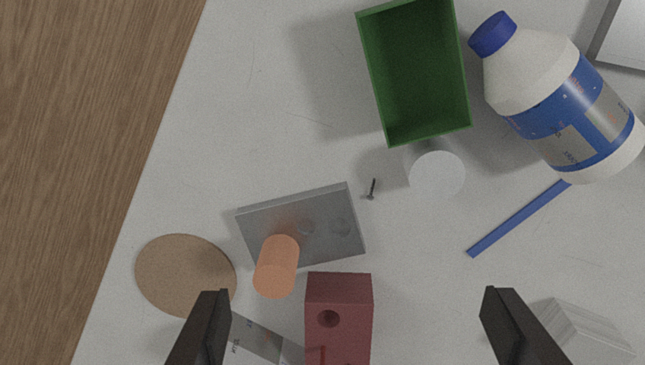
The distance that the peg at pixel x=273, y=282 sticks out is 2 inches.
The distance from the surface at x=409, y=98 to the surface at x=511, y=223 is 6 inches.
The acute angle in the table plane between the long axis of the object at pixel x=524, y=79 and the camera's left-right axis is 42°.
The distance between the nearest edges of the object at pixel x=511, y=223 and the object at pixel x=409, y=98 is 4 inches.
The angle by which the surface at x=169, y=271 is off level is 0°.
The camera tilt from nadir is 24°.
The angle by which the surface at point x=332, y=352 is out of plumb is 90°.
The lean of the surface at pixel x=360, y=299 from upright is 0°.
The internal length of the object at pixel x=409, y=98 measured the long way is 4 inches.
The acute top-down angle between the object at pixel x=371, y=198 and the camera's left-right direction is 81°.
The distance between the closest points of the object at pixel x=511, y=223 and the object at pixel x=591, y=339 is 4 inches.
